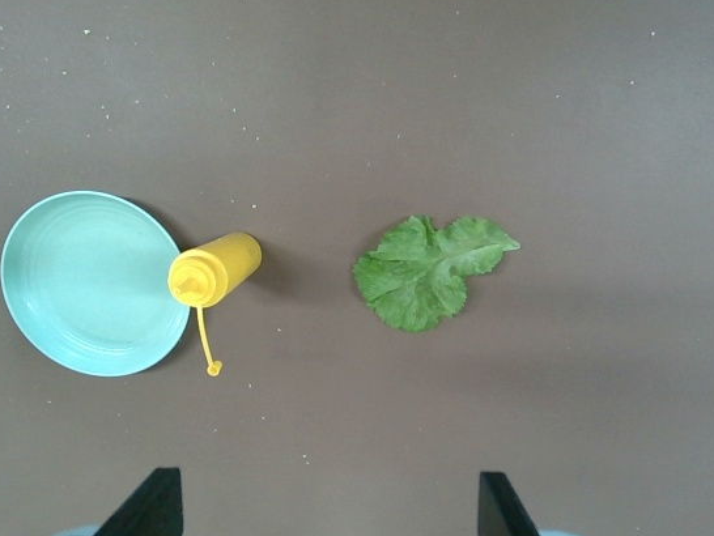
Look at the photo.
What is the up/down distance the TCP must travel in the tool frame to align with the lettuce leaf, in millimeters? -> up by 36
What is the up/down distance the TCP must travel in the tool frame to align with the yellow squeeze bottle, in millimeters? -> up by 55
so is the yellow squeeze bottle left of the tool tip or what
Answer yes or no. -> yes
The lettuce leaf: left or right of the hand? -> right
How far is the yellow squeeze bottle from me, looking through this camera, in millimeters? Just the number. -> 392
